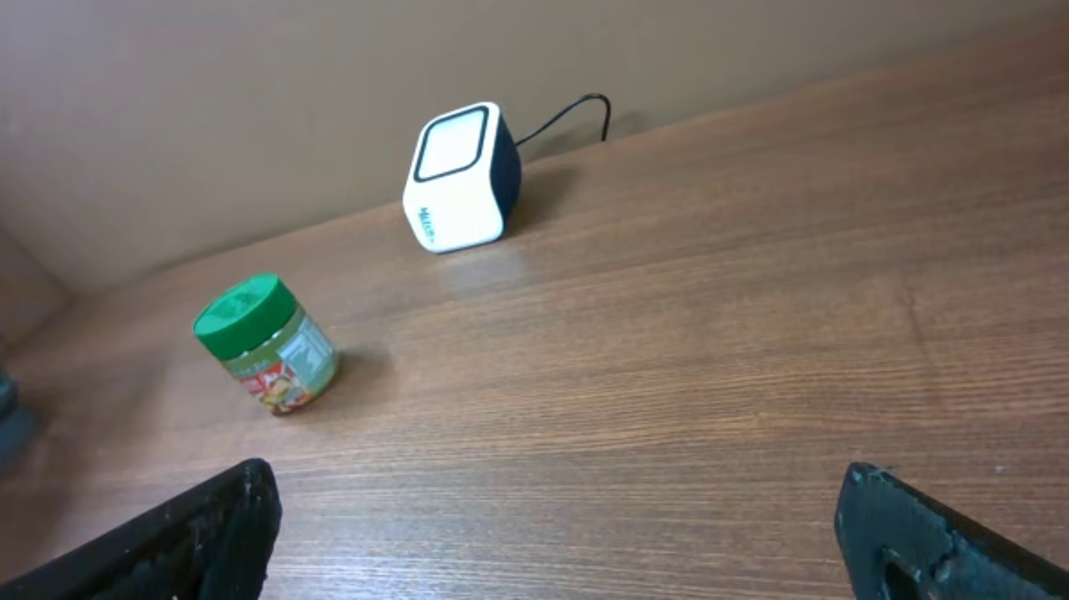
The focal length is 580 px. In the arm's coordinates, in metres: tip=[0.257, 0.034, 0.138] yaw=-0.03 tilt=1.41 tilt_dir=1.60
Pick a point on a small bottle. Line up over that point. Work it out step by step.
Small bottle: pixel (255, 330)
Spot straight below the gripper: below the image
Gap right in the image ≈ -0.250 m
Gap up in the image ≈ 0.238 m
Image right, in the arm's axes = (cos(yaw), sin(yaw)) = (cos(-0.03), sin(-0.03)) = (1.000, -0.030)
Image up, in the arm's axes = (-sin(yaw), cos(yaw)) = (0.030, 1.000)
Move = gap right × image right + gap up × image up = -0.250 × (1.000, -0.030) + 0.238 × (0.030, 1.000) = (-0.243, 0.245) m
Goal = tip + move = (0.257, 0.034) + (-0.243, 0.245) = (0.014, 0.279) m
Length of the move = √((-0.243)² + 0.245²) = 0.345 m
Lined up to begin with (within 0.02 m)? 0.345 ≥ 0.02, so no
